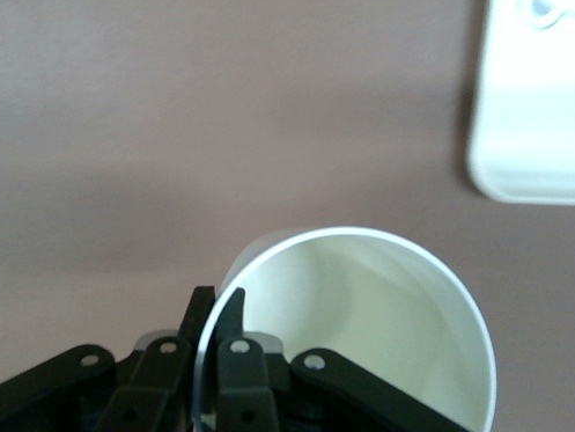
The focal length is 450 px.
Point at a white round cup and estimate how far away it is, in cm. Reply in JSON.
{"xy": [362, 293], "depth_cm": 18.9}
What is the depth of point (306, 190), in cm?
32.3
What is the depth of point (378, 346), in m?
0.18
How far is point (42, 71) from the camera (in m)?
0.31
